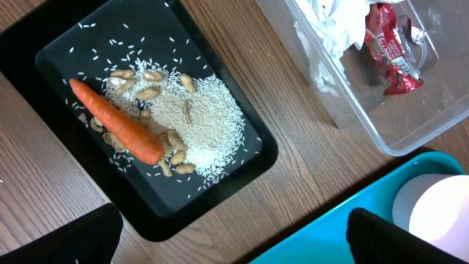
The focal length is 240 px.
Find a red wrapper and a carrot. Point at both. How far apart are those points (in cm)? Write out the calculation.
Red wrapper: pixel (383, 39), depth ≈ 25.3 cm
Carrot: pixel (142, 143), depth ≈ 26.2 cm
Offset in the image plane ≈ 28.5 cm
Depth offset = 26.2 - 25.3 = 0.9 cm
Total distance = √(offset in the image plane² + depth offset²) = √(28.5² + 0.9²) = 28.5 cm
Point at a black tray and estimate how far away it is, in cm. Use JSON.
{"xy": [145, 207], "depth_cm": 30.2}
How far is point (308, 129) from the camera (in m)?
0.308
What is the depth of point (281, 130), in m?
0.306
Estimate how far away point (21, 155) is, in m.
0.289
